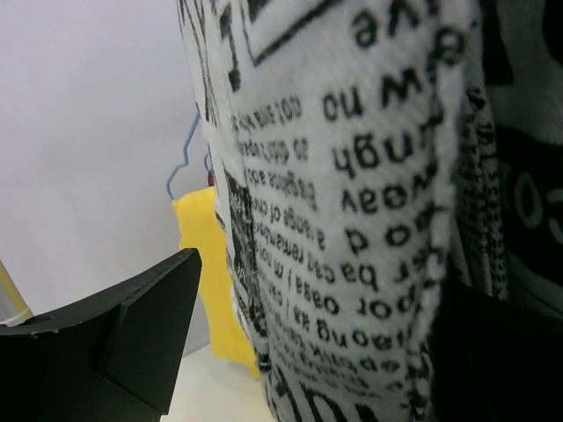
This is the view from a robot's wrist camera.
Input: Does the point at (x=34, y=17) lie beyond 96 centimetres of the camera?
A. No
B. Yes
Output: A
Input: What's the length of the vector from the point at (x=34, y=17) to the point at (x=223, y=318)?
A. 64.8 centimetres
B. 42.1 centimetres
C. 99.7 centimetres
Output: B
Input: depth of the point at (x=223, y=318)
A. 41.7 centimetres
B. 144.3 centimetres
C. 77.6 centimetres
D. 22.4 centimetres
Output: A
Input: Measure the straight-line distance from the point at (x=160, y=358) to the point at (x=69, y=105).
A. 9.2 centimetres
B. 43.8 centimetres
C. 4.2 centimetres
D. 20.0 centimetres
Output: B
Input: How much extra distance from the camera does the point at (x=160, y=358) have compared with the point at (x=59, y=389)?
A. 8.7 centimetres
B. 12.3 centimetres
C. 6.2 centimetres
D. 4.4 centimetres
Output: D
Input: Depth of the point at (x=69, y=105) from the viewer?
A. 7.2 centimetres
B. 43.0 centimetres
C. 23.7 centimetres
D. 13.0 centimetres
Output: B
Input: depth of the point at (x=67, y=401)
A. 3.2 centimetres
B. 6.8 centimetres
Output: B
